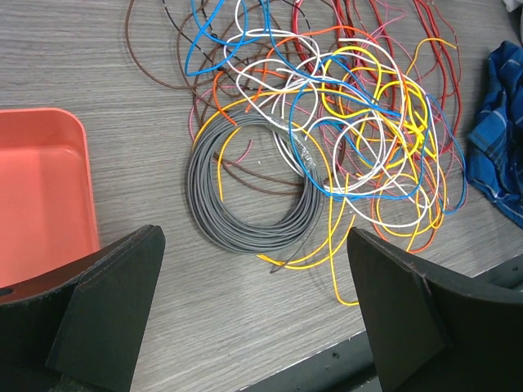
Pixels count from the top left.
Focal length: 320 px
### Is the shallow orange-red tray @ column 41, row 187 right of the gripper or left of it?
Left

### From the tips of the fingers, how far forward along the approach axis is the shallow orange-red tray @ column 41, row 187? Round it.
Approx. 6 centimeters

